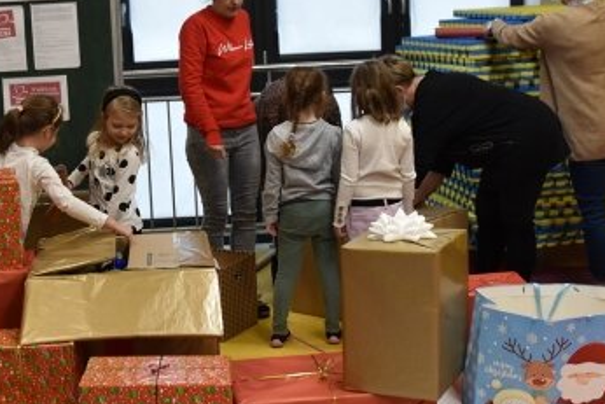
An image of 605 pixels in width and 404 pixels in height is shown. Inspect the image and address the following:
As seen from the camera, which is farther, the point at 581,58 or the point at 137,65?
the point at 137,65

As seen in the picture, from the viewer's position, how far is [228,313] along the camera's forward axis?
13.9 feet

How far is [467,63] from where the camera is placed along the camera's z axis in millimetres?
4893

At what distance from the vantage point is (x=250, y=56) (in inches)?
178

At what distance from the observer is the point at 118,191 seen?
13.4 feet

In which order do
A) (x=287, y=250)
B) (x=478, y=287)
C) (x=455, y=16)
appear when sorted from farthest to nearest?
1. (x=455, y=16)
2. (x=287, y=250)
3. (x=478, y=287)

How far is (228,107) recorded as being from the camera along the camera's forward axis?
4.46 metres

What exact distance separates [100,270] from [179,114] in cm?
297

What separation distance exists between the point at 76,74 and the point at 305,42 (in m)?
1.66

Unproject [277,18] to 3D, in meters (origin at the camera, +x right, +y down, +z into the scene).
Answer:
(-0.15, -1.06, 6.11)

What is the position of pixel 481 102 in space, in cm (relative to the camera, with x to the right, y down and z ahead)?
(69, -39, 418)

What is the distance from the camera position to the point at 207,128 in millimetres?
4389

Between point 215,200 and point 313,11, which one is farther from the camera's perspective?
point 313,11

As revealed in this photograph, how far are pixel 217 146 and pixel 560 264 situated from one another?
1938mm

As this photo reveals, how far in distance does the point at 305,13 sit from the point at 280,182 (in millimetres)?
2369

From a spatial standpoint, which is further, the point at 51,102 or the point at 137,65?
the point at 137,65

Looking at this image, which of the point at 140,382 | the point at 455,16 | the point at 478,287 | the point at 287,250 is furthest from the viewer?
the point at 455,16

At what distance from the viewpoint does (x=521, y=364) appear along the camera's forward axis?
2.98m

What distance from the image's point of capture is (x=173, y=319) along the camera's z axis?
3.01 metres

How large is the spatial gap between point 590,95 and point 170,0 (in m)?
2.59

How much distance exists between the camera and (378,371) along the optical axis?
301cm

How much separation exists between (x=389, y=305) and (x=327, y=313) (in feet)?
4.04

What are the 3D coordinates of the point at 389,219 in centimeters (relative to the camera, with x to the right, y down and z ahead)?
(24, 5, 308)
